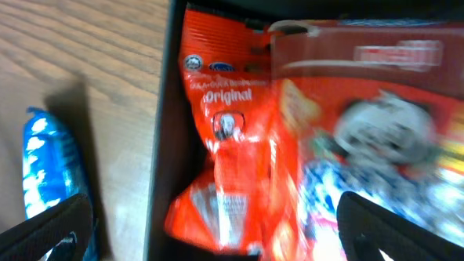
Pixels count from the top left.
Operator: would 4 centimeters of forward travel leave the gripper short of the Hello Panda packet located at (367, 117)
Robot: nope
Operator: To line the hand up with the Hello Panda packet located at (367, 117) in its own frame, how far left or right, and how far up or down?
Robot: Go 6.7 centimeters right and 2.6 centimeters up.
